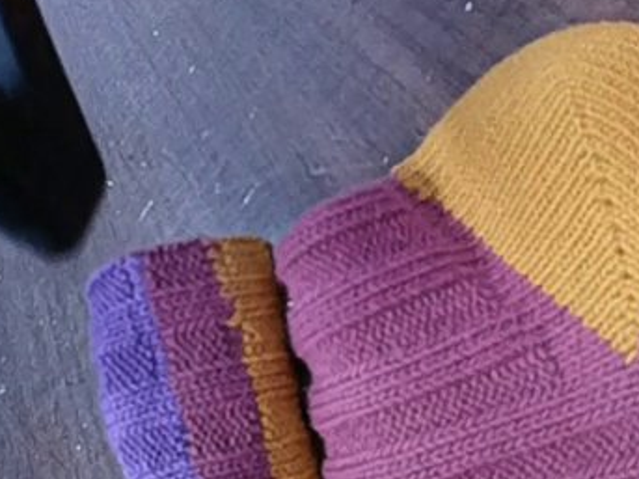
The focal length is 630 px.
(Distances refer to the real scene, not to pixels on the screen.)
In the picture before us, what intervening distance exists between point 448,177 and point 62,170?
54 millimetres

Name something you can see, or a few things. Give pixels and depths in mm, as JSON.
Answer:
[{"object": "pink sock", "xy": [548, 425], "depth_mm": 71}]

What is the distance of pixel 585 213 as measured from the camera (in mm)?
75

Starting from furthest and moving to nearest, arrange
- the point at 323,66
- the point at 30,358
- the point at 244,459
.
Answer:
the point at 30,358
the point at 323,66
the point at 244,459

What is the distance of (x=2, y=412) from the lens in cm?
16.9

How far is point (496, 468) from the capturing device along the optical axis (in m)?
0.07

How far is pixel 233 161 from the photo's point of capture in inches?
4.99

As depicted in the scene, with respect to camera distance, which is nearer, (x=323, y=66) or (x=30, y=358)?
(x=323, y=66)

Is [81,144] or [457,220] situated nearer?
[81,144]

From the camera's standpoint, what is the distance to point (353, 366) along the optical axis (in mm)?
84

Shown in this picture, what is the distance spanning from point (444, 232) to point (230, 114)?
6.1 cm

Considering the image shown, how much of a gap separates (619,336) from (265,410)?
0.05m

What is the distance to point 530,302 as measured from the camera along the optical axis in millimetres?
78

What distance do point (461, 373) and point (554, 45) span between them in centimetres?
4.8

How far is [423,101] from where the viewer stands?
0.334 ft

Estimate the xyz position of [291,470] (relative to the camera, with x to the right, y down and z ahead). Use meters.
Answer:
(-0.003, 0.033, 0.086)

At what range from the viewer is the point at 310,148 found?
0.377ft

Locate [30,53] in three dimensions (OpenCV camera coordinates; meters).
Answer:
(-0.029, -0.020, 0.059)
